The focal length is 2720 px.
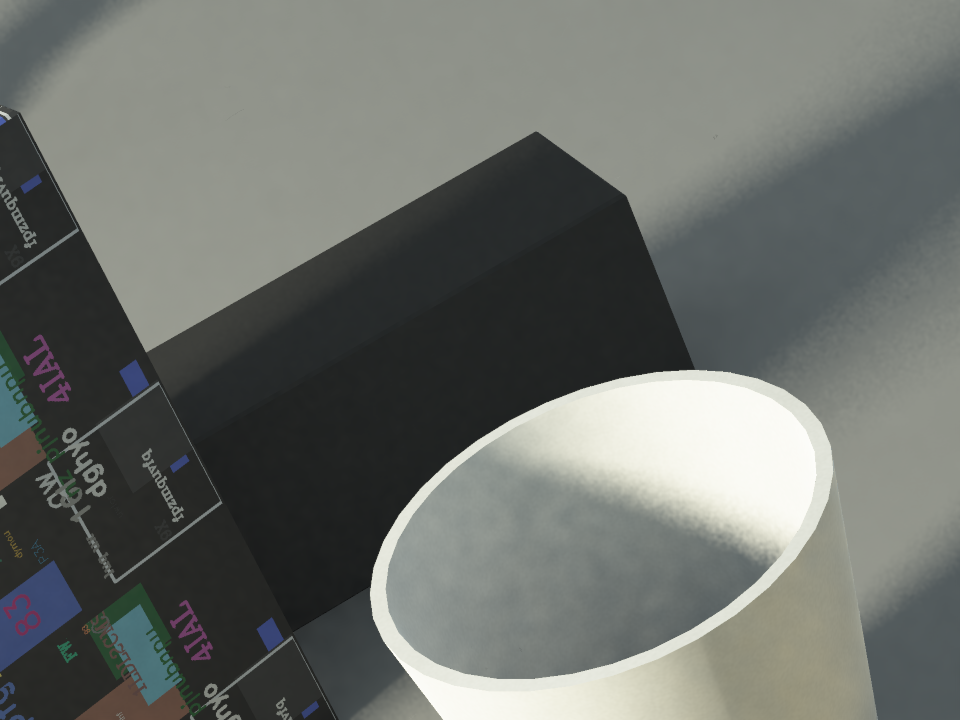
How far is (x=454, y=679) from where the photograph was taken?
457mm

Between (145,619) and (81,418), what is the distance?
4.8cm

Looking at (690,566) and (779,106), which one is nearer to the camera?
(690,566)

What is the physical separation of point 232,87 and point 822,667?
47.9cm

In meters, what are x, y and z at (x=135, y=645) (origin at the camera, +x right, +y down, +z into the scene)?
(-0.071, 0.059, 0.564)

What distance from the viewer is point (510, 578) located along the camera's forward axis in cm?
51.8

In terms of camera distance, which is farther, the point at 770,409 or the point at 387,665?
the point at 387,665

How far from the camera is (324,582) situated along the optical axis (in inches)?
24.94

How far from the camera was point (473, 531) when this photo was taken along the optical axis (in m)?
0.512

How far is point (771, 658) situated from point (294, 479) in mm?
190

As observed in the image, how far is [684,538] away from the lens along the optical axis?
0.523 metres

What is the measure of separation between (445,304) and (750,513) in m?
0.128

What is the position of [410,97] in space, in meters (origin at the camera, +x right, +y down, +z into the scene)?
(-0.022, -0.082, 0.846)

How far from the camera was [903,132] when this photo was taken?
72.0 centimetres

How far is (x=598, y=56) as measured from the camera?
822 mm

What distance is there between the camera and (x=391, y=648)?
47.1 centimetres

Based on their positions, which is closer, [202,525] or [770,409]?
[770,409]
